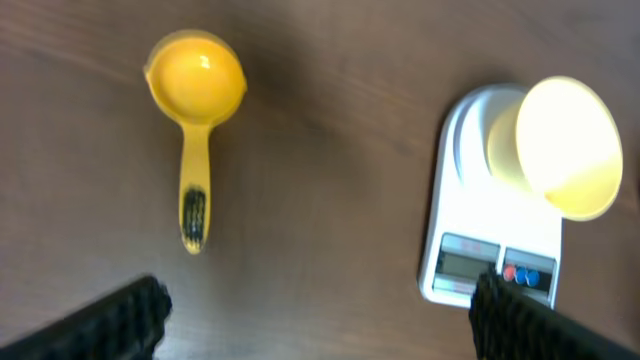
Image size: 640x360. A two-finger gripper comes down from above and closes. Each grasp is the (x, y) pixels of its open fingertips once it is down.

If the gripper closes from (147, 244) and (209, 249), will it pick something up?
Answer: No

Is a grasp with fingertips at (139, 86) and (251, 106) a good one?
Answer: Yes

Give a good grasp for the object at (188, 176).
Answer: [[172, 140], [253, 95]]

